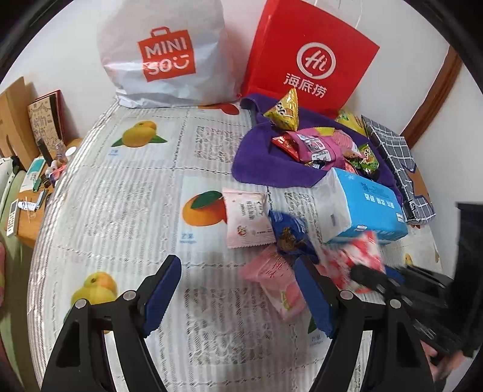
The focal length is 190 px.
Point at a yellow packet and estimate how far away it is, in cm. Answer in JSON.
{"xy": [284, 115], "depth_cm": 25.6}
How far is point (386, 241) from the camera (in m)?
0.223
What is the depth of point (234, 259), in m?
0.181
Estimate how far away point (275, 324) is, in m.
0.151
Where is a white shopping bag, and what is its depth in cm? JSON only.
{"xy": [175, 63], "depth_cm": 21.8}
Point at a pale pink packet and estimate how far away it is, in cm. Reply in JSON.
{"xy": [249, 226], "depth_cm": 18.5}
